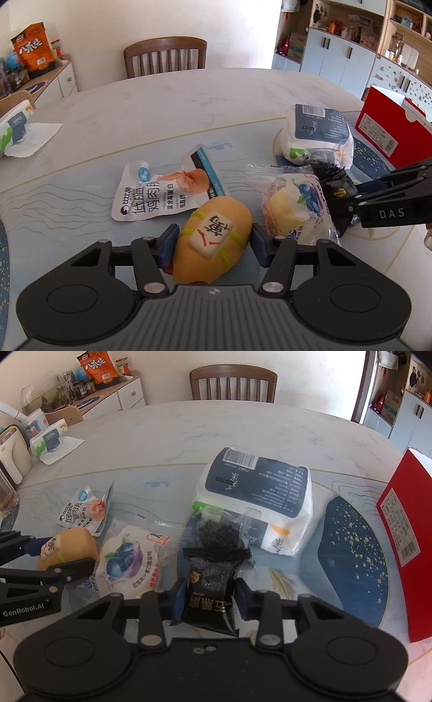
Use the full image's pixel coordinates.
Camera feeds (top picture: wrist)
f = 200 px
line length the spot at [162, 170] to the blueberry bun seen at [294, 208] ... 0.149 metres
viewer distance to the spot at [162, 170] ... 0.228 metres
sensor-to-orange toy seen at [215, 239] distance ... 0.117 metres
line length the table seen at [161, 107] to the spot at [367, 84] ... 2.211 metres
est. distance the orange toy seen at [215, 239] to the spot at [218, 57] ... 1.241 metres
